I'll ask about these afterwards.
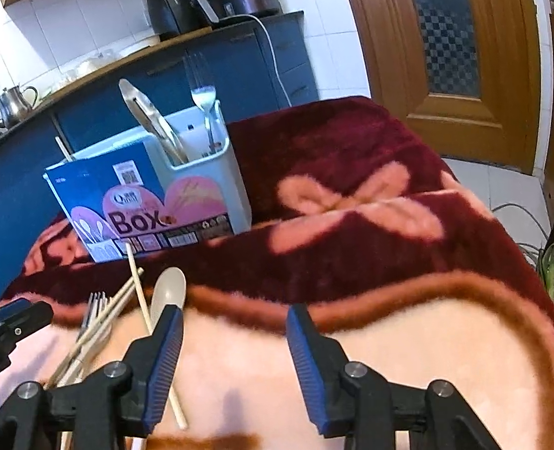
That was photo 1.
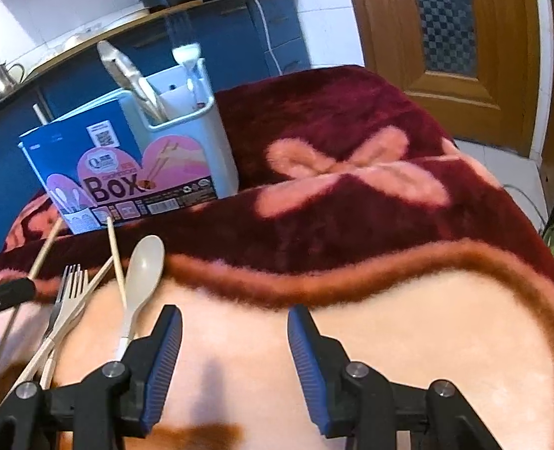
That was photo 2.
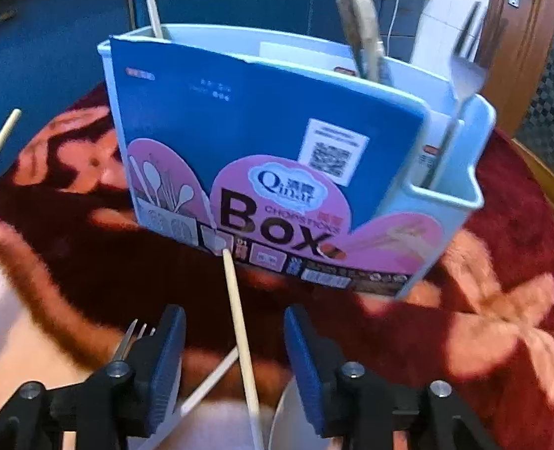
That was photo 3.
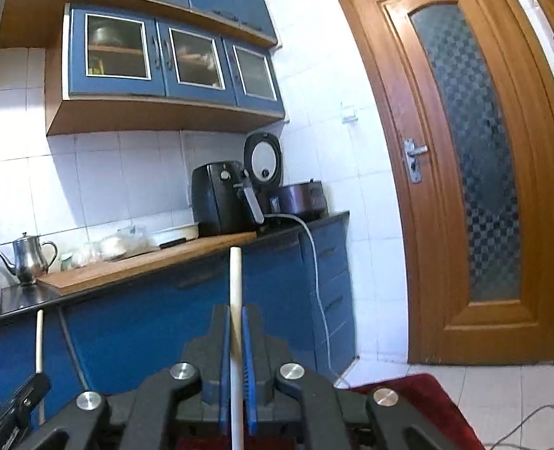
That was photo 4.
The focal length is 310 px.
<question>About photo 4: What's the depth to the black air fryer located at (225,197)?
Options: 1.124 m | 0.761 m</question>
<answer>1.124 m</answer>
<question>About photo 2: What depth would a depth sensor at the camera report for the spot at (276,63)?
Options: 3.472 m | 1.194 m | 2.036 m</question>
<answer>1.194 m</answer>
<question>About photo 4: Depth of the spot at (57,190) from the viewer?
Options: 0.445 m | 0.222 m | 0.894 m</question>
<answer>0.894 m</answer>
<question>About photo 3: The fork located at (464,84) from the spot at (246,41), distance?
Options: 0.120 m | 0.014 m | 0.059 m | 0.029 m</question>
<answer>0.120 m</answer>
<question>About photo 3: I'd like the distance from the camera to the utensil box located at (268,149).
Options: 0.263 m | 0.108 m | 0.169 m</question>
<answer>0.108 m</answer>
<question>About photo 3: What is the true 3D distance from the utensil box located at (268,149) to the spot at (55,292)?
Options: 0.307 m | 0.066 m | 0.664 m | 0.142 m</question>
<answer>0.142 m</answer>
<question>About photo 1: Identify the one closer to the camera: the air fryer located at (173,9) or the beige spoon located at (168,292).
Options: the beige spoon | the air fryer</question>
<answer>the beige spoon</answer>
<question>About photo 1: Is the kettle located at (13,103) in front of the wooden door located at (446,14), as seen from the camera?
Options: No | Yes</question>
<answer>Yes</answer>
